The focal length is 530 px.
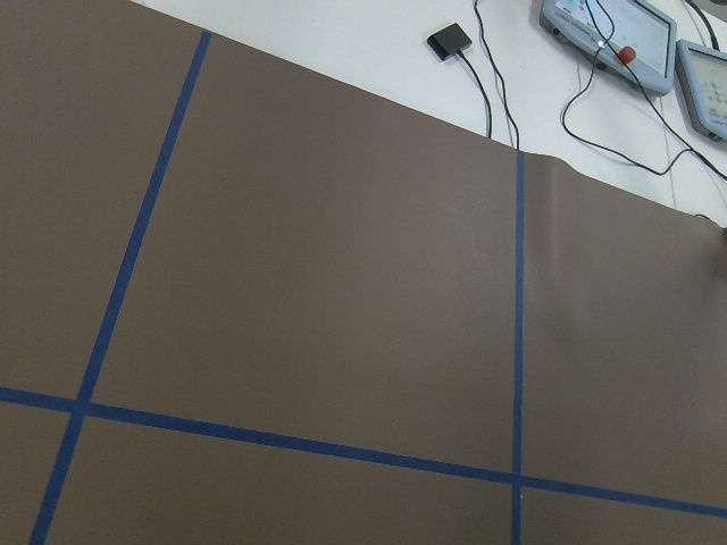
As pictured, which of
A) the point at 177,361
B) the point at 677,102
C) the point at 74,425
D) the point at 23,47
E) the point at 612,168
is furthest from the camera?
the point at 677,102

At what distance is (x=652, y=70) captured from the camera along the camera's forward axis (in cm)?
97.1

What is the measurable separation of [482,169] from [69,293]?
18.11 inches

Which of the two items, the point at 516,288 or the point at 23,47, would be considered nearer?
the point at 23,47

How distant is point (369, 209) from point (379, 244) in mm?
41

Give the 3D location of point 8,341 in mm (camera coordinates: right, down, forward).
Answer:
(-276, 52, 408)

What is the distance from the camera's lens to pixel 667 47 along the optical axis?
1.012 meters

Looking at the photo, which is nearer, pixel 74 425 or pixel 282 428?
pixel 74 425

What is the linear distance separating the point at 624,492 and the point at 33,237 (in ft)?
2.068

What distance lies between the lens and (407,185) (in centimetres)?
59.2

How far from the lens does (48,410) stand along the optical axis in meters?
0.404

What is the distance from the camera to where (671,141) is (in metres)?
0.977

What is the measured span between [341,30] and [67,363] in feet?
1.954

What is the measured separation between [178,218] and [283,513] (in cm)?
27.6

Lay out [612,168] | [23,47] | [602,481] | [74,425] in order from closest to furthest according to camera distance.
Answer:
[74,425], [23,47], [602,481], [612,168]

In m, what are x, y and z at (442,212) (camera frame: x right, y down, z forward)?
(0.089, -0.070, 0.598)

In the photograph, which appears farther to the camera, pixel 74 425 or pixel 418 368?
pixel 418 368

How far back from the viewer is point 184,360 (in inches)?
17.72

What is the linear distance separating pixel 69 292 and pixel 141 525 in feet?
0.636

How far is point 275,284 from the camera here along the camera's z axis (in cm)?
50.0

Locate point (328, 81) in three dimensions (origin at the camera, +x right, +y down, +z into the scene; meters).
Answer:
(-0.039, -0.220, 0.598)

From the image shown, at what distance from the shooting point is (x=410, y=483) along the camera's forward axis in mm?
488

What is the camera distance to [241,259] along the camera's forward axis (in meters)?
0.496
